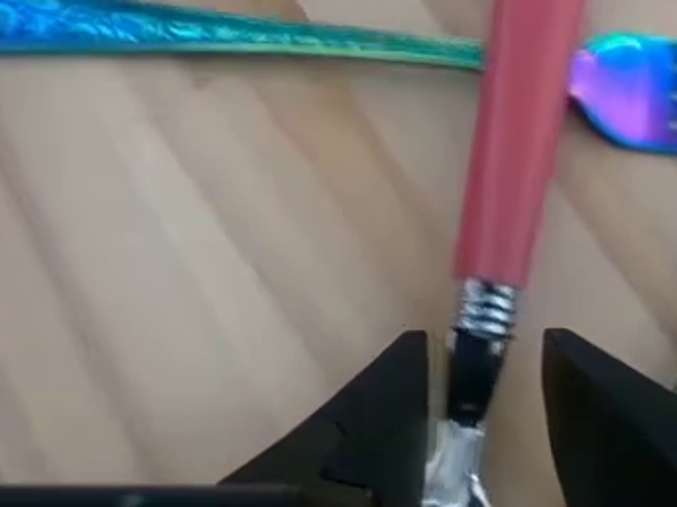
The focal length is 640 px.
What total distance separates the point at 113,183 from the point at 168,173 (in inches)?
0.43

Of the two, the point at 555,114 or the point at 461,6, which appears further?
the point at 461,6

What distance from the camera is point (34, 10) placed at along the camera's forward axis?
13.6 centimetres

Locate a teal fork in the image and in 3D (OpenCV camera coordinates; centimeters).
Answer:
(398, 42), at (1.2, -4.3, 12.7)

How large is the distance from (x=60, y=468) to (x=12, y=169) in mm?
58

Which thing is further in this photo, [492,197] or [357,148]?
[357,148]

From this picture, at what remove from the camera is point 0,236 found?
13.2 centimetres

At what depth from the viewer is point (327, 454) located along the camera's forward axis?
0.06 metres

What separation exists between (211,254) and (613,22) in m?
0.09

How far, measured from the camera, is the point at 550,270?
118 millimetres

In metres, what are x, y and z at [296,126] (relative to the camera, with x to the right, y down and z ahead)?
(-0.008, -0.025, 0.129)

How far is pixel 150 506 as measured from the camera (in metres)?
0.04

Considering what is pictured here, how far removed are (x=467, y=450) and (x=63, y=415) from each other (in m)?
0.07

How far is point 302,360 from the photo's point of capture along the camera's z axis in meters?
0.12

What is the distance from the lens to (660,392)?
0.246ft

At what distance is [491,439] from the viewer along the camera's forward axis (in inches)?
4.49

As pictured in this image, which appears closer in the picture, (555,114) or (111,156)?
(555,114)

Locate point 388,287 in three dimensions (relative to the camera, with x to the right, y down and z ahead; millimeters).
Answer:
(10, 7, 121)
